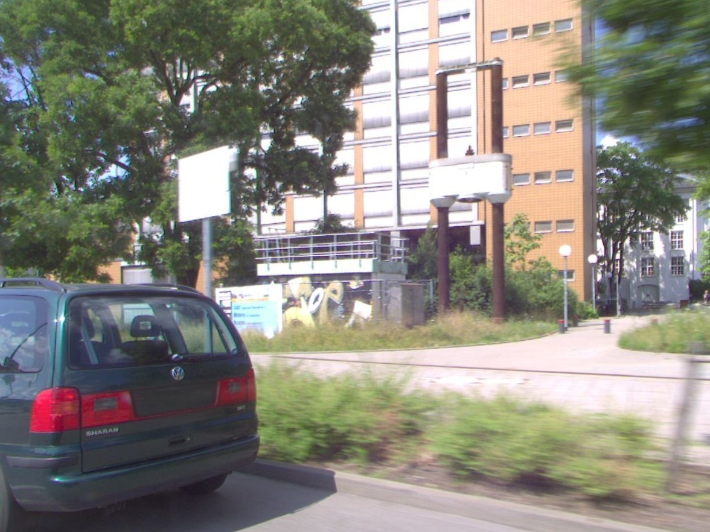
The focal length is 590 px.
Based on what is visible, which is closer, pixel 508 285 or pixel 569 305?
pixel 508 285

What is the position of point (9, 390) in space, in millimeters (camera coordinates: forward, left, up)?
(3877, 2092, -743)

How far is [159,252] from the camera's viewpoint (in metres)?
24.4

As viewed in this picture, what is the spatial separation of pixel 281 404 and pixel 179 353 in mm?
914

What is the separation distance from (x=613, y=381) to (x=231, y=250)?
1792cm

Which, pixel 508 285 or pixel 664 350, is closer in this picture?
pixel 664 350

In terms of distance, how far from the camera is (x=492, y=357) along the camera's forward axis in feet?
45.6

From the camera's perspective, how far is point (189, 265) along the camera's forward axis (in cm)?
2483

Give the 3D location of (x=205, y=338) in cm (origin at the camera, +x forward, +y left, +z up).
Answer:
(525, 126, -60)

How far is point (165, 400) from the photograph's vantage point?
3.70 meters

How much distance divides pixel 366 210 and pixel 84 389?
156 feet

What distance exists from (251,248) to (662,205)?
181ft

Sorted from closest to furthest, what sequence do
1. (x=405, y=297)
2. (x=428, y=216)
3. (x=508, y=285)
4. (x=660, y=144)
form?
(x=660, y=144)
(x=405, y=297)
(x=508, y=285)
(x=428, y=216)

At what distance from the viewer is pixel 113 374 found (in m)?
3.55

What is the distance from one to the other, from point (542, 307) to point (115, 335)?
27516 millimetres

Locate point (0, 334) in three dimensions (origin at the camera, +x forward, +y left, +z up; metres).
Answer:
(4.23, 2.32, -0.45)

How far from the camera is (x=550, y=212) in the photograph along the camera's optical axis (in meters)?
43.6

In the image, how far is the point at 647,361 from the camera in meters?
12.0

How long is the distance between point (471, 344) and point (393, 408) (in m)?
11.5

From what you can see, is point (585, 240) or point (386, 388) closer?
point (386, 388)

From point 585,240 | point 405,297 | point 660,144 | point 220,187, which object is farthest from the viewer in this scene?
point 585,240

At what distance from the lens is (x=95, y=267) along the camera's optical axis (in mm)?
25189

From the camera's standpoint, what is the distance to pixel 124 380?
3.57 m
